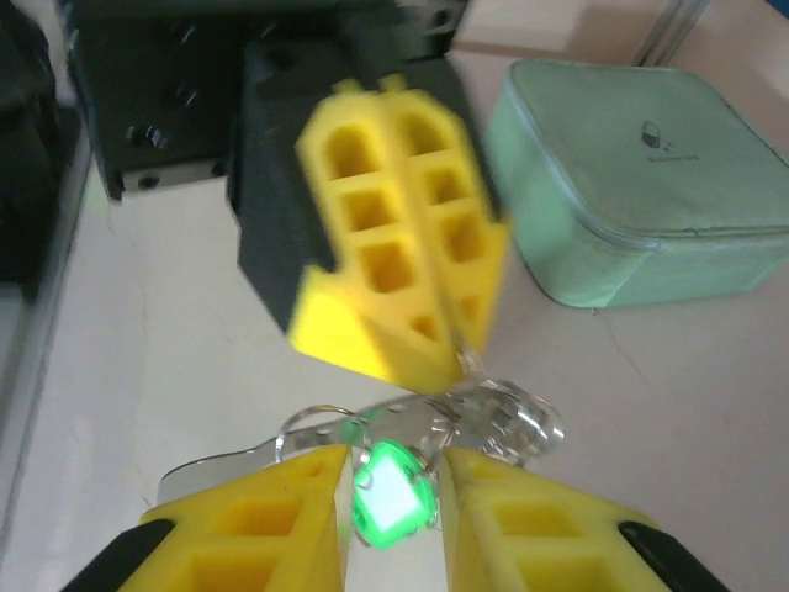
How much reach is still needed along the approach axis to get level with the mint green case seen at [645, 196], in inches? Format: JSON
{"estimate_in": 11.7}
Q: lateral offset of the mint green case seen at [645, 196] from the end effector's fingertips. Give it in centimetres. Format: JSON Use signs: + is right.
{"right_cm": 19.0}
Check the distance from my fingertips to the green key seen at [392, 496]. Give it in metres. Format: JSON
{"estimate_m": 0.008}
